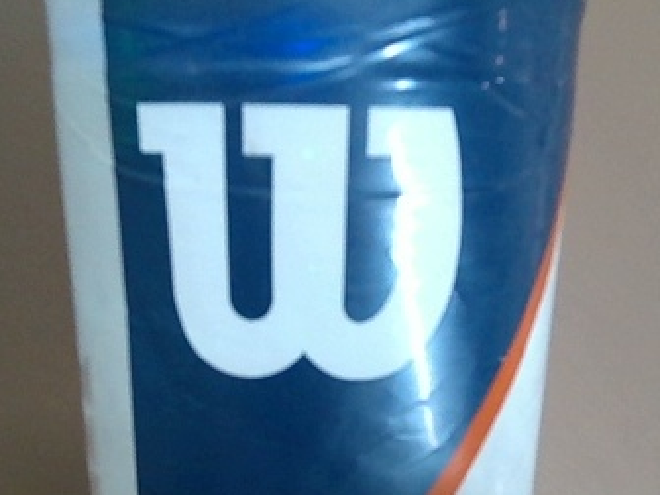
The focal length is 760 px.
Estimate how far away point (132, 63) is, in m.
0.083
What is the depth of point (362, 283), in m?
0.087
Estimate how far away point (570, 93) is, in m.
0.100
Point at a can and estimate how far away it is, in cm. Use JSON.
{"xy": [315, 85], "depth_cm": 8.0}
